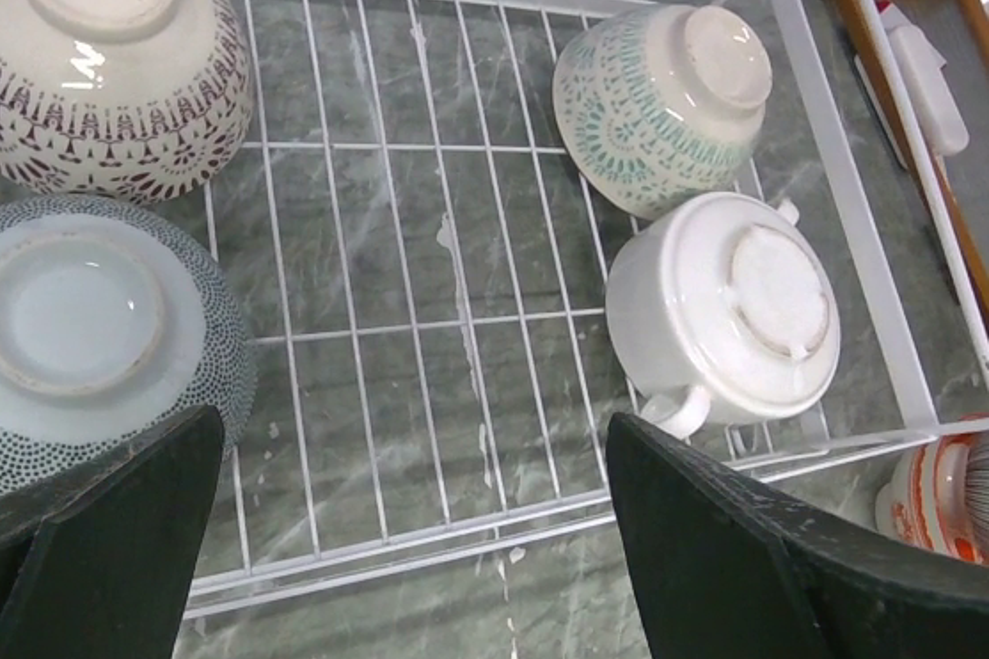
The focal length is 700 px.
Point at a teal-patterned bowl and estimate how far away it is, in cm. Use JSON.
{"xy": [661, 86], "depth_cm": 31.3}
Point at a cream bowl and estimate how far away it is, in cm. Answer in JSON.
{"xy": [727, 308], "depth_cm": 29.0}
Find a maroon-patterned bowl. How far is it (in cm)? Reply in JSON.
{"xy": [93, 57], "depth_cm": 22.0}
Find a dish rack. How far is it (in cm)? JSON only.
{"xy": [439, 288], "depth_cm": 35.3}
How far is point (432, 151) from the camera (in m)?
0.37
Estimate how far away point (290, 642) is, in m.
0.28
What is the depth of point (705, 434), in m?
0.39
